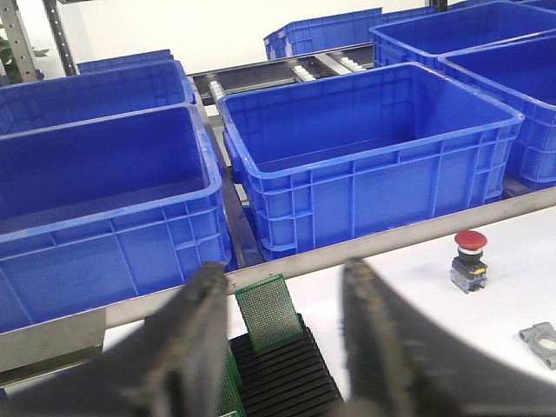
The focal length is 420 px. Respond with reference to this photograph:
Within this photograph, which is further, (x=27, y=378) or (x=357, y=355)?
(x=27, y=378)

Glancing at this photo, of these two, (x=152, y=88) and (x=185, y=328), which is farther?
(x=152, y=88)

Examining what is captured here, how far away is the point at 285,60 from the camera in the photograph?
1.492m

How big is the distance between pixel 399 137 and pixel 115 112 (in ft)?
2.244

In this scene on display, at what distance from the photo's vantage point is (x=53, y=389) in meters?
0.062

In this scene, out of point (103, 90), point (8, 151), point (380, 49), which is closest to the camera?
point (8, 151)

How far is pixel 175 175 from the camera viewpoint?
85.5 cm

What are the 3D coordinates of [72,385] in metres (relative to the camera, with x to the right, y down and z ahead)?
(-0.031, 0.029, 0.064)

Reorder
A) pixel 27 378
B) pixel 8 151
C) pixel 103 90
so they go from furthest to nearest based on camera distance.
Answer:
pixel 103 90, pixel 8 151, pixel 27 378

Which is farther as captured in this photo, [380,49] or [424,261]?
[380,49]

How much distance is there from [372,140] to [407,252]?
335 mm

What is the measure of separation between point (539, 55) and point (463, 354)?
1088 mm

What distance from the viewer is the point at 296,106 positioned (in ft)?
2.794

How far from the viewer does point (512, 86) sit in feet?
3.196

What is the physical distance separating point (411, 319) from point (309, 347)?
1.371 feet

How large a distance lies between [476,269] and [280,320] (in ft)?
0.869

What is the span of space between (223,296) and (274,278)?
385 mm

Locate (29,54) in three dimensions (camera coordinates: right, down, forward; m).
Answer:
(-0.814, -0.442, 1.406)

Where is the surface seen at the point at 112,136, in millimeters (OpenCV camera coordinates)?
(-304, -96, 783)

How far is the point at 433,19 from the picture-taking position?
1185 mm

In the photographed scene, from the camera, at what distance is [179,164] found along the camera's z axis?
0.845 m

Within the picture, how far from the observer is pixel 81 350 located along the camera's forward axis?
613 millimetres

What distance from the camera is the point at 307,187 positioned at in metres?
0.587
